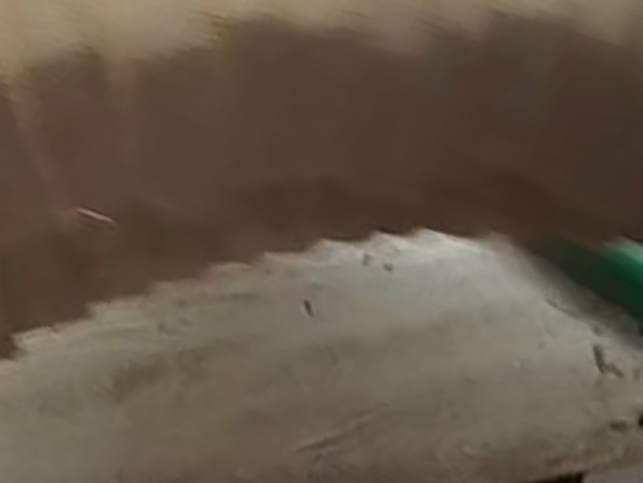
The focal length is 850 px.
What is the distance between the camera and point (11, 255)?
24.2 centimetres

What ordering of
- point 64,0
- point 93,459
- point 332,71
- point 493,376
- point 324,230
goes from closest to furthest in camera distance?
point 64,0
point 332,71
point 324,230
point 93,459
point 493,376

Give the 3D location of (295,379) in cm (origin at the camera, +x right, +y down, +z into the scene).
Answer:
(-1.8, 8.6, 53.7)

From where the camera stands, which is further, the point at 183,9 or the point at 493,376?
the point at 493,376

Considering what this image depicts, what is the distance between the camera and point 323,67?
0.908 ft

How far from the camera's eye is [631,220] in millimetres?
339

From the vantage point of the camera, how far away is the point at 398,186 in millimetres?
317

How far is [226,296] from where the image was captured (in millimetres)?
555

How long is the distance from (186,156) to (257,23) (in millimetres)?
47

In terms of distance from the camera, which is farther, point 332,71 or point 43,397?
point 43,397

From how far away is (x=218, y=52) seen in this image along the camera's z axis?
26.5 cm

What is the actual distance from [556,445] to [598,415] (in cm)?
3.6

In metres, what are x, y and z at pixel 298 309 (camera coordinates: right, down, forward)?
(-0.017, 0.044, 0.558)

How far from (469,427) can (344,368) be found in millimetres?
83

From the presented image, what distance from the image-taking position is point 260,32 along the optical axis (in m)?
0.27

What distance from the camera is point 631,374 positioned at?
58.0 centimetres

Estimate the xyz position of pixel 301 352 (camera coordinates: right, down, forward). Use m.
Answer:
(-0.015, 0.070, 0.545)

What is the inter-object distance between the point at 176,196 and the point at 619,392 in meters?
0.39

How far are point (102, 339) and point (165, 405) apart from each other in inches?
2.32

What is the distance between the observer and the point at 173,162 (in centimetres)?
26.7

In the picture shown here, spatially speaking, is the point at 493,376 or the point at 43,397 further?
the point at 493,376

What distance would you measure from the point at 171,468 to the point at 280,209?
24.7 centimetres

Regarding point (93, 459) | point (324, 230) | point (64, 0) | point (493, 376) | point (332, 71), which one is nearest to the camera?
point (64, 0)
